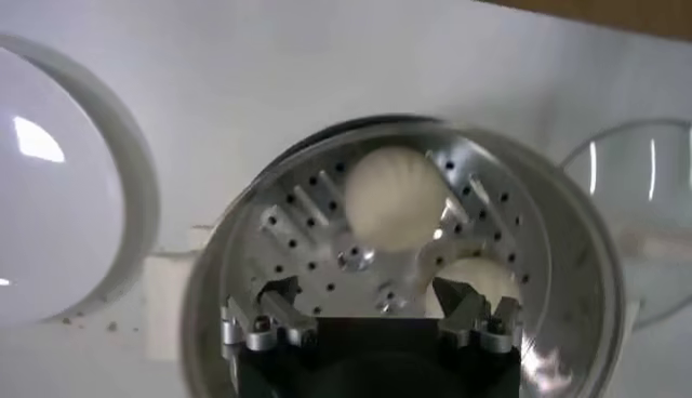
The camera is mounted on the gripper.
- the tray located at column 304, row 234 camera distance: 11.3 inches
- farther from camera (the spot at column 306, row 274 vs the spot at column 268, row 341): The spot at column 306, row 274
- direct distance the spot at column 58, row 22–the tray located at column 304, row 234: 13.6 inches
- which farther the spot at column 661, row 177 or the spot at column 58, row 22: The spot at column 661, row 177
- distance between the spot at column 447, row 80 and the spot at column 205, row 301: 13.2 inches
